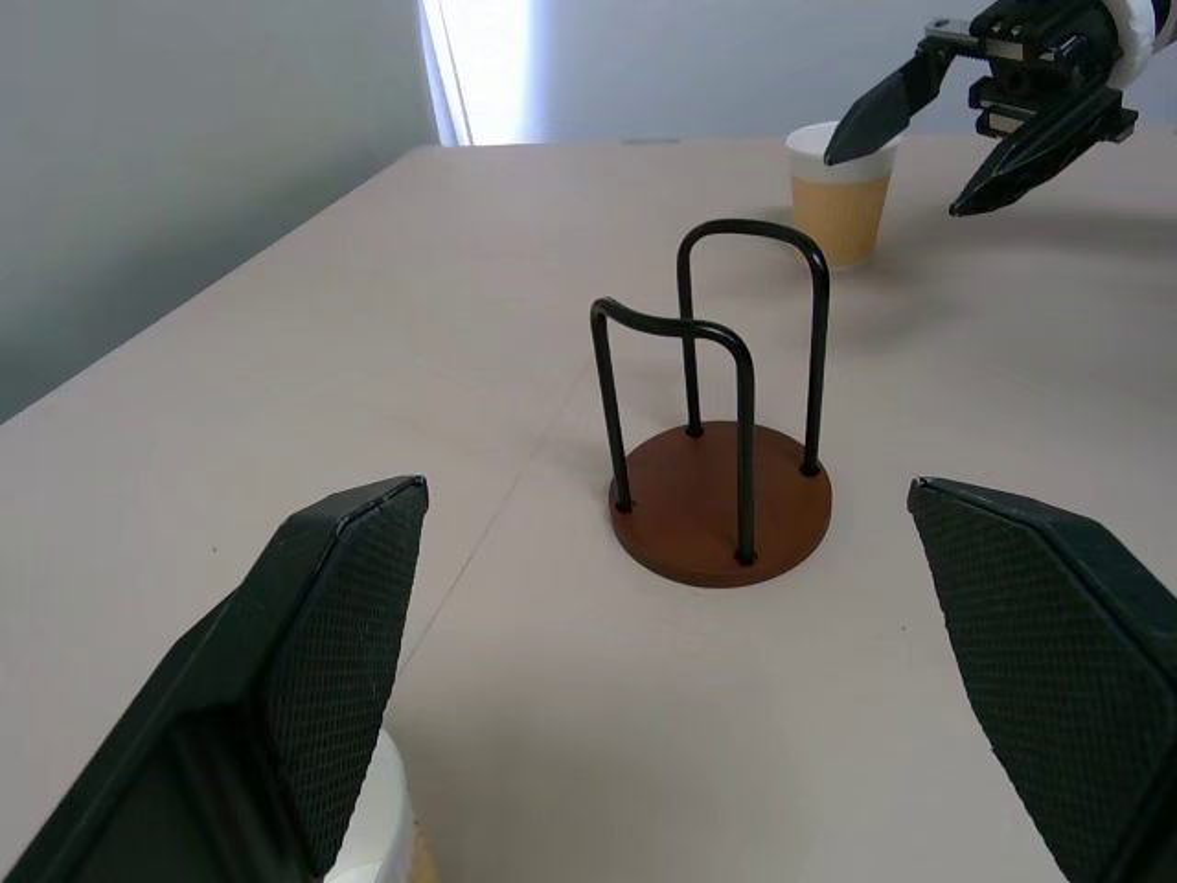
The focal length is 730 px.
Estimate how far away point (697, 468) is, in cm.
35.1
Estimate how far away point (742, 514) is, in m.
0.289
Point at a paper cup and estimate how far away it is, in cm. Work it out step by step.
Location: (839, 201)
Edges: (794, 185), (883, 206)
Size in pixels = √((883 - 794)² + (206 - 185)²) = 91 px
True size ≈ 5.9 cm
Depth = focal length · true size / size in pixels = 730 · 5.9 / 91 = 47.3 cm
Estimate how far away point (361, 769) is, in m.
0.079
